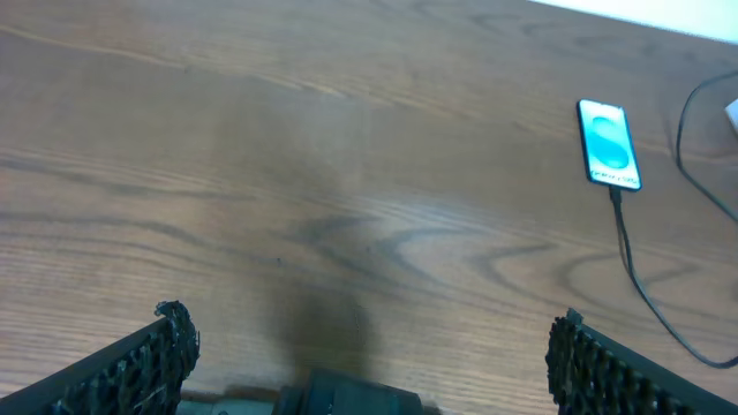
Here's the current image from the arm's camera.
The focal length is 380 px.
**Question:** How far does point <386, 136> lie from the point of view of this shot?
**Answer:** 19.6 inches

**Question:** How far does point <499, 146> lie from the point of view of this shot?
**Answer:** 20.4 inches

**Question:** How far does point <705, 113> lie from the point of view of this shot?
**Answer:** 24.8 inches

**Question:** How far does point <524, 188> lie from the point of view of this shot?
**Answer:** 19.2 inches

